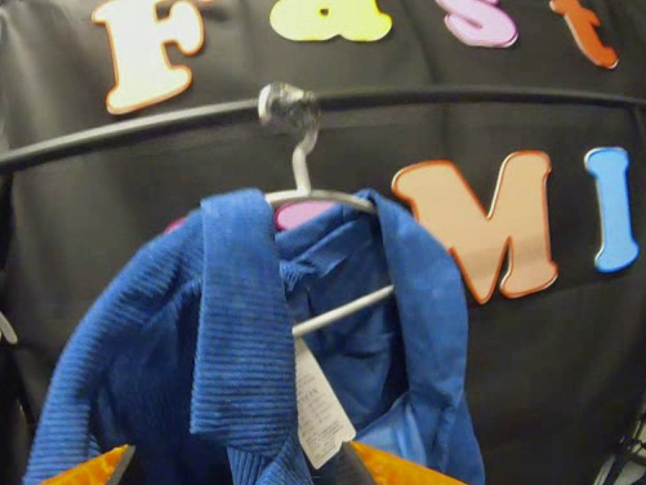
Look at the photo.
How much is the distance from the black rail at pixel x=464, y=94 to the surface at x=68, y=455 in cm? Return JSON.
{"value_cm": 37.3}
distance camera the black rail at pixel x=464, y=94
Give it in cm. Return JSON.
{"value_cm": 30.9}
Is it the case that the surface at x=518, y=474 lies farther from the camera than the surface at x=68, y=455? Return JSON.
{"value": true}
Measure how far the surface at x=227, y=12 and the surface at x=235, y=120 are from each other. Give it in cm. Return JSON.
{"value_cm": 56.1}
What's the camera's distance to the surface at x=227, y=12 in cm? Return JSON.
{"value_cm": 64.8}
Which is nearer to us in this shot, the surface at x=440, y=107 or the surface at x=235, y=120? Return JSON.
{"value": "surface at x=235, y=120"}
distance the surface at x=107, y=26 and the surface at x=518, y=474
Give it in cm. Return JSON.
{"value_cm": 131.4}
